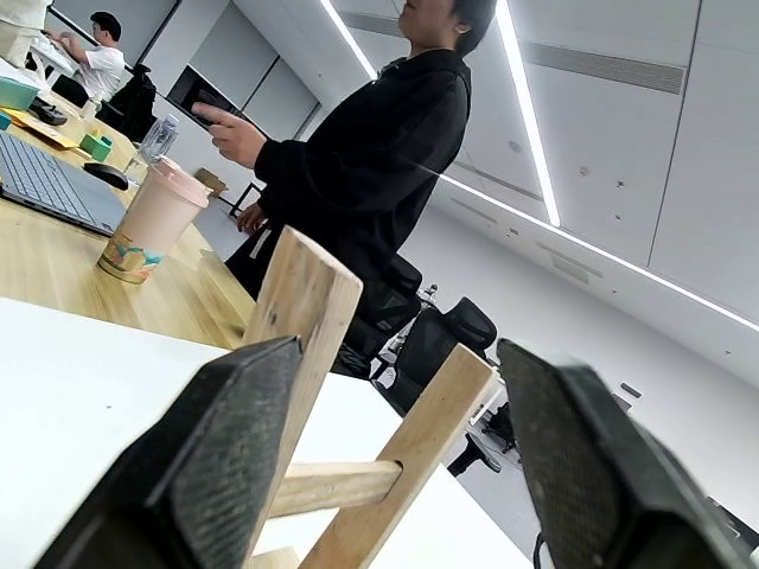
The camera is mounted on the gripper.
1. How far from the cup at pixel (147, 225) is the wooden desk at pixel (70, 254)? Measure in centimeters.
around 10.9 centimeters
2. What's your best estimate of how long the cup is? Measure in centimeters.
around 19.0 centimeters
